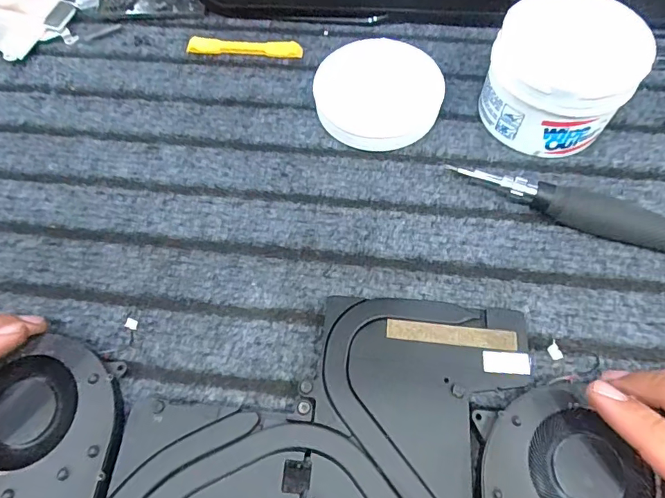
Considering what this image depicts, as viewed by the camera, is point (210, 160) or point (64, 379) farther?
point (210, 160)

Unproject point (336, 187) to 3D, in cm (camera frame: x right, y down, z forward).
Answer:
(0.2, -3.6, 27.2)

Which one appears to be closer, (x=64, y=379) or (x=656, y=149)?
(x=64, y=379)

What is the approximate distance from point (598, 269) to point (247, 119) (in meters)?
0.221

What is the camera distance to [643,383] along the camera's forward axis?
0.197 m

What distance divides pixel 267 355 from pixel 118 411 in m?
0.071

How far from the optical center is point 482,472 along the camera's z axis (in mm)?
193

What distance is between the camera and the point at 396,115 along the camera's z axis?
28.1 centimetres

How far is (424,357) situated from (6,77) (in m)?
0.333

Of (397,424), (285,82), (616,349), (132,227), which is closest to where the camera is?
(397,424)

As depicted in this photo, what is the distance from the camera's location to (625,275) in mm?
242

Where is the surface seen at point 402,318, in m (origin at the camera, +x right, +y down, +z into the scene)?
(0.034, 0.034, 0.225)

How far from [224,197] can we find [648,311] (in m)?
0.232

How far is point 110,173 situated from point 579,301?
0.273 metres

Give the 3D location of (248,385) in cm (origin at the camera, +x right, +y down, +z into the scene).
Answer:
(-4.0, 6.5, 22.1)

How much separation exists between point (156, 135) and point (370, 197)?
0.142 metres

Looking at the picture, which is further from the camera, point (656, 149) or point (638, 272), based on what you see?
point (656, 149)

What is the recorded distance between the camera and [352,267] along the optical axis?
0.248 m

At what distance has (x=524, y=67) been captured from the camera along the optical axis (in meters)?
0.243

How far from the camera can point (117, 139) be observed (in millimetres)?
292

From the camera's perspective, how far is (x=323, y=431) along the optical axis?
0.663 ft

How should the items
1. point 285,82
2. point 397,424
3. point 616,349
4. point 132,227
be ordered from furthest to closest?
point 285,82 > point 132,227 > point 616,349 > point 397,424

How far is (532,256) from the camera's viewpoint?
9.79 inches
